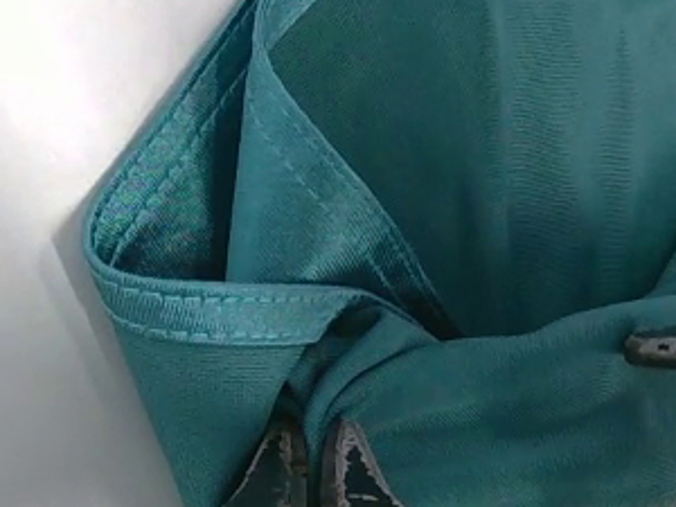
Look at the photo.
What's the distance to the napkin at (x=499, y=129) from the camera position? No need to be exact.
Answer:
~19 cm
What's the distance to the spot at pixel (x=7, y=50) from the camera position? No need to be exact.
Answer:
~12 cm
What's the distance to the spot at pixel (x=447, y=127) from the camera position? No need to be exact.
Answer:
~18 cm
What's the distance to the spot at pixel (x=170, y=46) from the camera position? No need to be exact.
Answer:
~14 cm
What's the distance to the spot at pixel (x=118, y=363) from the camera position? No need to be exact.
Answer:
~13 cm
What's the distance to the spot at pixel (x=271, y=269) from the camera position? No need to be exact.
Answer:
~15 cm
